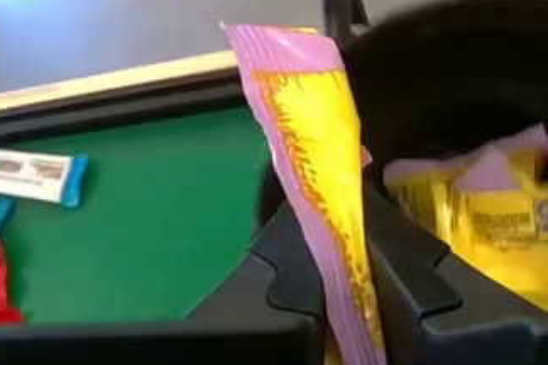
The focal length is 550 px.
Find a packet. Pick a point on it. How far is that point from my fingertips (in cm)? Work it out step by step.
Where the fingertips would meet: pixel (340, 206), depth ~ 10.9 cm
Packet: pixel (16, 173), depth ~ 36.0 cm
Forward = object depth - fingertip depth = 36.0 - 10.9 = 25.1 cm
Right of the fingertips ~ -18.9 cm
Down from the fingertips ~ 2.1 cm
Distance = sqrt(forward**2 + right**2 + down**2) = sqrt(25.1**2 + (-18.9)**2 + 2.1**2) = 31.5 cm
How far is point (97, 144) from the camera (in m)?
0.362
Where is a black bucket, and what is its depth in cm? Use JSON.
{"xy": [482, 66], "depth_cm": 23.0}
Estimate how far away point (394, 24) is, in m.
0.211
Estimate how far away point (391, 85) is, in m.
0.236
